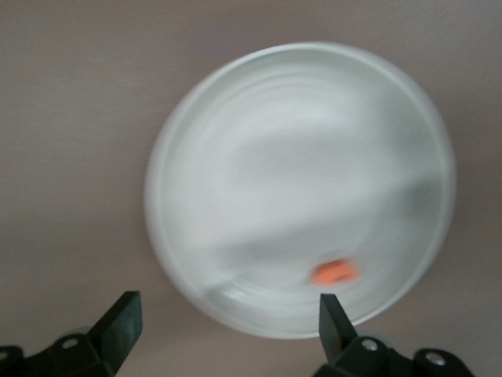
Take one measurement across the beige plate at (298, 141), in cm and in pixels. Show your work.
True span ≈ 22.9 cm
Opposite edges: (149, 235), (450, 145)
Span in the image = √((450 − 149)² + (235 − 145)²) = 314 px
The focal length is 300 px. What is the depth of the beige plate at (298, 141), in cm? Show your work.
Distance = focal length × true span / span in the image = 300 × 22.9 / 314 = 21.9 cm
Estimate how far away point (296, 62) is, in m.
0.187
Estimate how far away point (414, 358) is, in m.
0.098
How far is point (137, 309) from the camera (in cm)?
14.6
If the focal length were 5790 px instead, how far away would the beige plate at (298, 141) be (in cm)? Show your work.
Distance = focal length × true span / span in the image = 5790 × 22.9 / 314 = 422.3 cm
